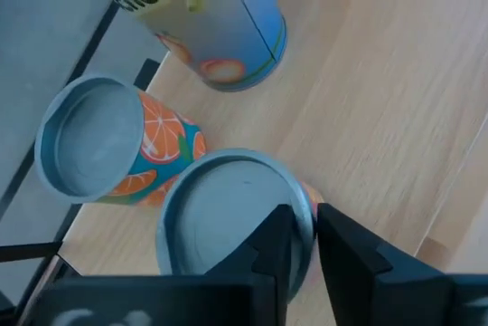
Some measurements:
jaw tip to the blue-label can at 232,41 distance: 9 cm.
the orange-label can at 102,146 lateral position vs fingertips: 9 cm left.
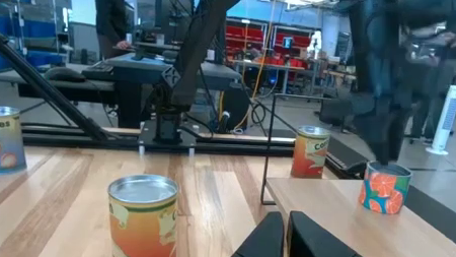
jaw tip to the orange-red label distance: 39 cm.
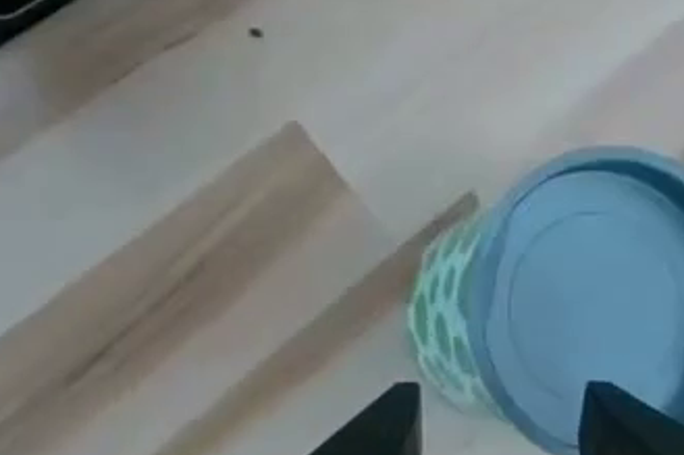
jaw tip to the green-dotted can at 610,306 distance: 4 cm.
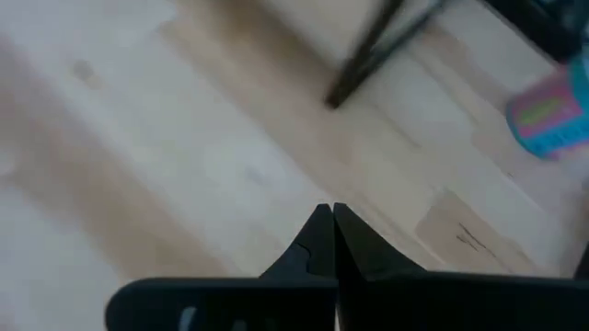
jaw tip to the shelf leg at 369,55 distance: 13 cm.
